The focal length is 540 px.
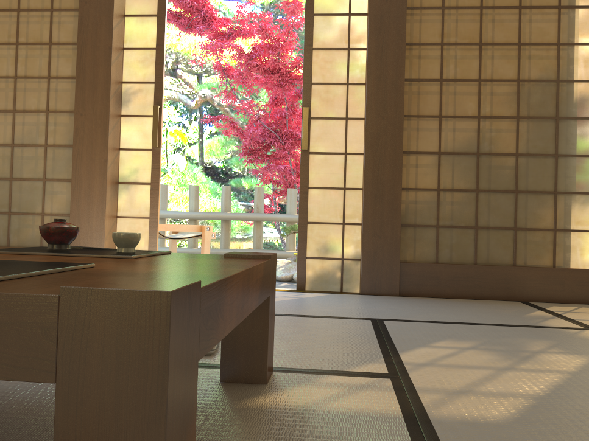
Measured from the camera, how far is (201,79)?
9937 mm

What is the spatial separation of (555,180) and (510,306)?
38.7 inches

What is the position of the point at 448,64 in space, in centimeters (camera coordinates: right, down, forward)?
(105, -106, 368)

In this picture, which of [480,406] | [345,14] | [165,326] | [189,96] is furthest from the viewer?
[189,96]

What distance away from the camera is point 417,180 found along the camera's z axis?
12.1 ft

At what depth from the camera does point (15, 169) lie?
3932 mm

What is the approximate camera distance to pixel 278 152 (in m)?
7.14

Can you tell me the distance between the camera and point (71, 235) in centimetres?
140

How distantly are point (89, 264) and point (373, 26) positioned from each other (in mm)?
3130

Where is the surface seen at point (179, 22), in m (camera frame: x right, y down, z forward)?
(-1.53, -2.66, 7.20)

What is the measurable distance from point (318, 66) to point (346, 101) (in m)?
0.32

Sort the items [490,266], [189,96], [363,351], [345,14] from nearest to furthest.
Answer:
[363,351] < [490,266] < [345,14] < [189,96]

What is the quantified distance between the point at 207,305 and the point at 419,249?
3.07 m

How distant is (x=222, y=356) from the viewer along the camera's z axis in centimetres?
147

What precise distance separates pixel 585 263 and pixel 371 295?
4.70 ft

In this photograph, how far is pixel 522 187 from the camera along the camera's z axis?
3.63 m

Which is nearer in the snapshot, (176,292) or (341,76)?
(176,292)

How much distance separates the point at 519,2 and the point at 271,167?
335 centimetres

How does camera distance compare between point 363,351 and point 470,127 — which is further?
point 470,127

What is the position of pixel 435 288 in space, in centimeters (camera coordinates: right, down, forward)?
(94, 46, 362)

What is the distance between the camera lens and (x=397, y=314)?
277 cm

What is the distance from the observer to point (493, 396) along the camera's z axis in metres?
1.43

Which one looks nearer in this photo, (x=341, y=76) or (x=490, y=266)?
(x=490, y=266)
